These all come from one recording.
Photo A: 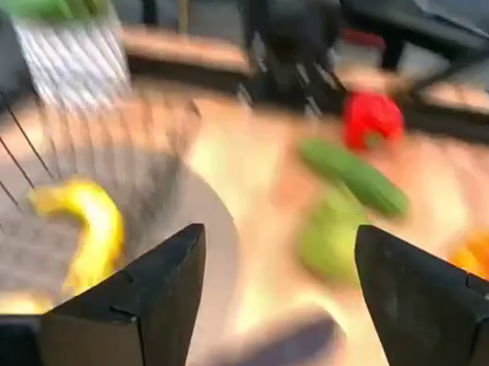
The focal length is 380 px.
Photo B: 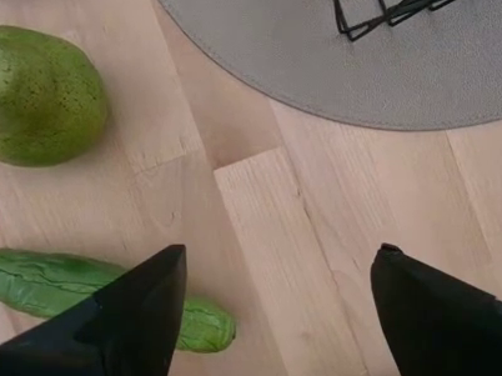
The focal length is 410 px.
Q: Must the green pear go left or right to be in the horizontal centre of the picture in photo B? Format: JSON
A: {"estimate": "right"}
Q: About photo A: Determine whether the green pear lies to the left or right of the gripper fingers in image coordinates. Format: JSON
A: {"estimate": "right"}
